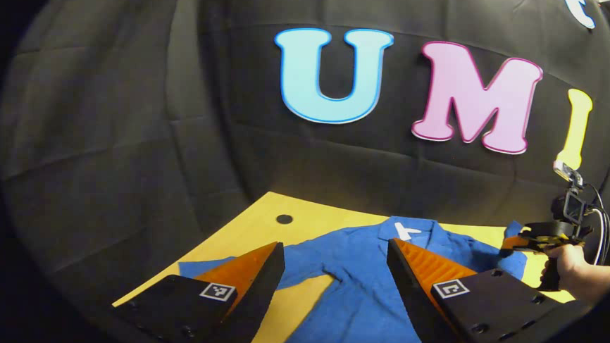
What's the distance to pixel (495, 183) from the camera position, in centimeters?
approx. 51.8 centimetres
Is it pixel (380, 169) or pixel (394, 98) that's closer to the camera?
pixel (394, 98)
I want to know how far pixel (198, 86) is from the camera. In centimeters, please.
approx. 74.8 centimetres
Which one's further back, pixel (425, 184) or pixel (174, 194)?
pixel (174, 194)
